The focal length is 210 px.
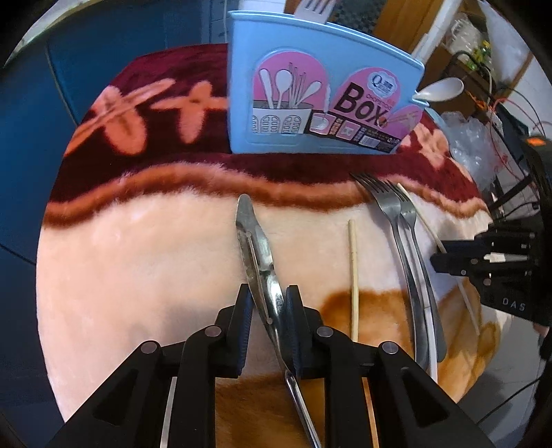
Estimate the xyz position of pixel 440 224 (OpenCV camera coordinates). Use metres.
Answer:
(0.177, -0.012, 0.171)

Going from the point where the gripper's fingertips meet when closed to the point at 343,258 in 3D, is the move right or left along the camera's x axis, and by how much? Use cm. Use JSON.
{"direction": "right", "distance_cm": 5.0}

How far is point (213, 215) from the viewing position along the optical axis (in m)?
0.138

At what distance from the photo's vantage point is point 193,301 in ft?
0.380

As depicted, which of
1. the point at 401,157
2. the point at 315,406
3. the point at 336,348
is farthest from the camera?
the point at 401,157

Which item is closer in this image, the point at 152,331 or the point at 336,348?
the point at 336,348

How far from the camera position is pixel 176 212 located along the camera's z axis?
135 mm

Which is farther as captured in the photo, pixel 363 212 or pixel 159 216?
pixel 363 212

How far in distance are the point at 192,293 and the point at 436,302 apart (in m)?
0.193

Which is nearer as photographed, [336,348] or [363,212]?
[336,348]

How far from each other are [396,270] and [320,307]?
0.234 feet

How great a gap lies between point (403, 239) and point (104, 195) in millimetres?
250

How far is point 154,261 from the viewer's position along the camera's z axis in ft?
0.394

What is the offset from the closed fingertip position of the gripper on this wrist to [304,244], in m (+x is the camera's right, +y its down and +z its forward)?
(0.022, -0.029, 0.009)

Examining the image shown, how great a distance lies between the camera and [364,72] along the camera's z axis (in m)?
0.104

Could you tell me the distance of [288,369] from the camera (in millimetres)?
106

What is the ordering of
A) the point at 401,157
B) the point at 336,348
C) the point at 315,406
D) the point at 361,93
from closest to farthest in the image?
the point at 336,348
the point at 315,406
the point at 361,93
the point at 401,157

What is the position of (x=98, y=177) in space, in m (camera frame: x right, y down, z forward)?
(-0.152, -0.052, 0.136)

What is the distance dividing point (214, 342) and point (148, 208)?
0.356ft

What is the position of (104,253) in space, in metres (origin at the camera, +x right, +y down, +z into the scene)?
(-0.118, 0.013, 0.115)

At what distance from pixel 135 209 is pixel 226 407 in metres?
0.146

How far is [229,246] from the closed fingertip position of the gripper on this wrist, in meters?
0.038

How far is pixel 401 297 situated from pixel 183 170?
0.634ft

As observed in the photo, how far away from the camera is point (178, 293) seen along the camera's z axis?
11.6cm

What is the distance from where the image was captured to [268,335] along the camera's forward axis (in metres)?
0.115

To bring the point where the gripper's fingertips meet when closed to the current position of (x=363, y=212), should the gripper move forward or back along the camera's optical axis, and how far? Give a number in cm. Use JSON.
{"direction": "forward", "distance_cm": 2.6}

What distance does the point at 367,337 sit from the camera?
0.121 m
